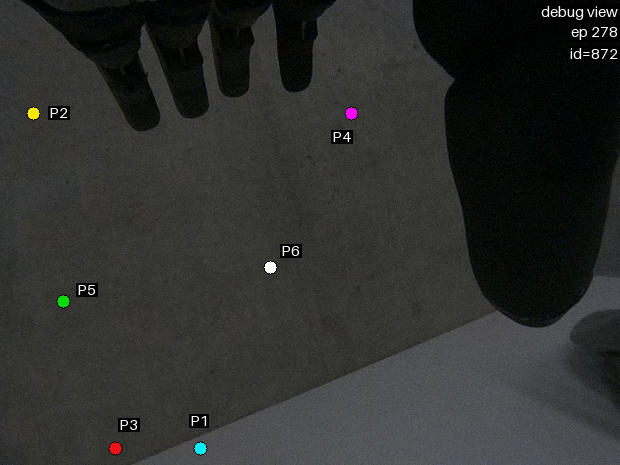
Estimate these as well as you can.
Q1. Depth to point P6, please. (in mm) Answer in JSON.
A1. {"value_mm": 705}

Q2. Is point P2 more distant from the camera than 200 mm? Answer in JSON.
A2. {"value": true}

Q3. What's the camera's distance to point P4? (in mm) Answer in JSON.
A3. {"value_mm": 750}

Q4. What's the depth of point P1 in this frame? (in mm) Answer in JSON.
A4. {"value_mm": 628}

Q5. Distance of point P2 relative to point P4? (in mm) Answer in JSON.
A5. {"value_mm": 549}

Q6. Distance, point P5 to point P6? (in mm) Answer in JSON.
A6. {"value_mm": 344}

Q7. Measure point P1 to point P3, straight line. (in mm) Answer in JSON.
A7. {"value_mm": 144}

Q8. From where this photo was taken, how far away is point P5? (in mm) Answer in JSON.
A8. {"value_mm": 617}

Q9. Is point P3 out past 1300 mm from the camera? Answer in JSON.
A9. {"value": false}

